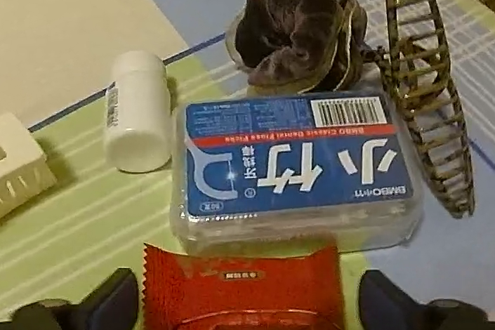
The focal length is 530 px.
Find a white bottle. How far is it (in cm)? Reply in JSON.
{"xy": [135, 113], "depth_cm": 19.5}
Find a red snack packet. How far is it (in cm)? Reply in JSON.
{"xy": [243, 323], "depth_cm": 13.4}
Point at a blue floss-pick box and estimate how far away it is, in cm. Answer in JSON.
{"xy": [293, 168], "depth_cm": 17.3}
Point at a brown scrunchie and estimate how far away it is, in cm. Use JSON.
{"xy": [301, 39], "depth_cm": 20.0}
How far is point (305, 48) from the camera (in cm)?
19.9
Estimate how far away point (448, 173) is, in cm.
19.7
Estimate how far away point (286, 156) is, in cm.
17.7
